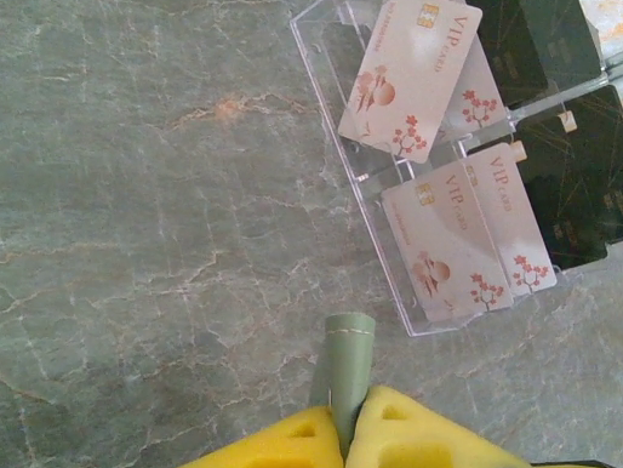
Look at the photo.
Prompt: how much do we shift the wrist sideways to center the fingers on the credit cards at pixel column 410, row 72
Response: 0.034 meters to the right

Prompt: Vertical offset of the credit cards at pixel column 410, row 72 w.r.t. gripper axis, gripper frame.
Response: 0.042 meters up

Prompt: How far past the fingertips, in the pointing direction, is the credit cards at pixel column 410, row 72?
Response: 0.208 meters

